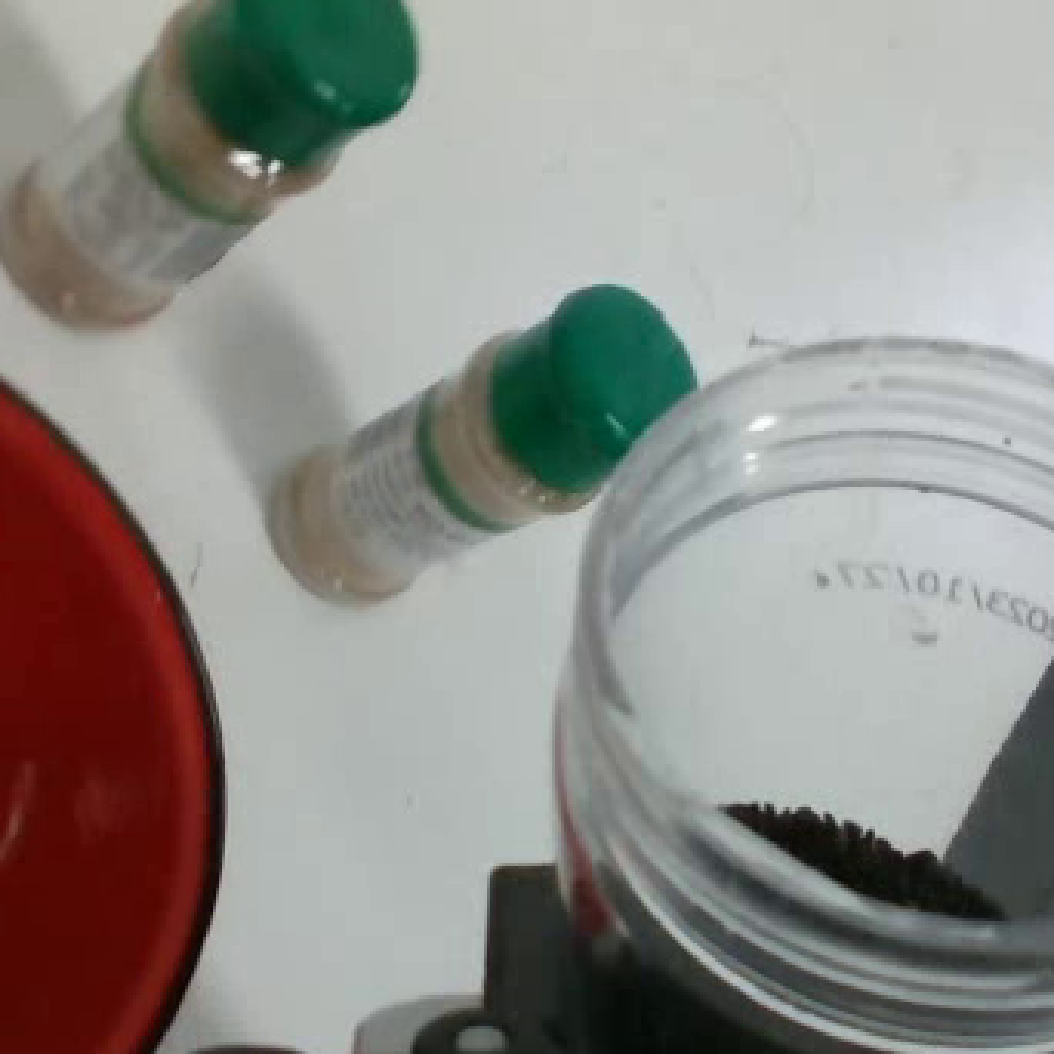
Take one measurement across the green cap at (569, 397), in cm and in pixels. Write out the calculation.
Actual span ≈ 3.9 cm
Opposite edges: (511, 456), (655, 312)
Span in the image = √((655 − 511)² + (456 − 312)²) = 204 px
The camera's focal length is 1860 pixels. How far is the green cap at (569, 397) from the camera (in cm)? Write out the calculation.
Depth = focal length × actual span / span in the image = 1860 × 3.9 / 204 = 35.6 cm
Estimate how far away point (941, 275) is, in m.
0.603
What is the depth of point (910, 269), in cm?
59.2
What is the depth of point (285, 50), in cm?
31.5
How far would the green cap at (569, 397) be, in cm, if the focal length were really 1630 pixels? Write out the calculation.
Depth = focal length × actual span / span in the image = 1630 × 3.9 / 204 = 31.2 cm
